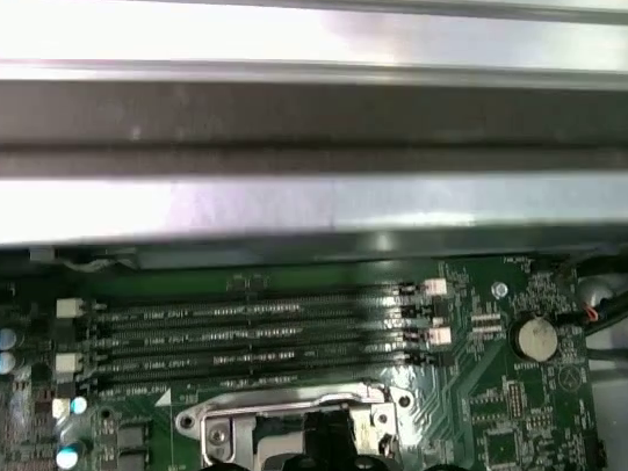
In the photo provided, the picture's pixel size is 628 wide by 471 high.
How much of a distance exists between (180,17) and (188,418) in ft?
0.63

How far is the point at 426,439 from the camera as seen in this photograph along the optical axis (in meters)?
0.20

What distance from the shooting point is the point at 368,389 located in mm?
199

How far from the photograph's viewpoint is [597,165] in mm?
63

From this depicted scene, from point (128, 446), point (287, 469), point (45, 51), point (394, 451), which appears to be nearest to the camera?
point (287, 469)

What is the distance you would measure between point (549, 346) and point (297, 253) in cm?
12.9

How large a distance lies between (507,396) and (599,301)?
78 mm

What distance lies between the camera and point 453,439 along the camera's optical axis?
20.6 cm

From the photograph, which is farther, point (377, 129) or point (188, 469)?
point (188, 469)

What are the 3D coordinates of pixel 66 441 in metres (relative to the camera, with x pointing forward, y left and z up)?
(0.176, 0.098, -0.082)

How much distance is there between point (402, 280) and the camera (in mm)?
211

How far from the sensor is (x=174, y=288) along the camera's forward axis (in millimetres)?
192

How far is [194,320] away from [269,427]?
5.4 centimetres

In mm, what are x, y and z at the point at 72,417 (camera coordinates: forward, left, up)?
(178, 97, -73)

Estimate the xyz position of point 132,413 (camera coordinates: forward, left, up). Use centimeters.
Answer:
(18.2, 7.4, -7.2)

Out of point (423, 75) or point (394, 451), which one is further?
point (423, 75)

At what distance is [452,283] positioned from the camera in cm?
21.7

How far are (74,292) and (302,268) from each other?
0.313 feet

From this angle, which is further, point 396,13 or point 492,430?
point 396,13

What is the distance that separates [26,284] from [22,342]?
2.3 centimetres

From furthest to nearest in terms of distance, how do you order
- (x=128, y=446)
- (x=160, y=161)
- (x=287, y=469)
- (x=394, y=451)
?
(x=394, y=451) → (x=128, y=446) → (x=287, y=469) → (x=160, y=161)

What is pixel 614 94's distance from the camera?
0.06m

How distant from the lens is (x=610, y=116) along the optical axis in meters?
0.06
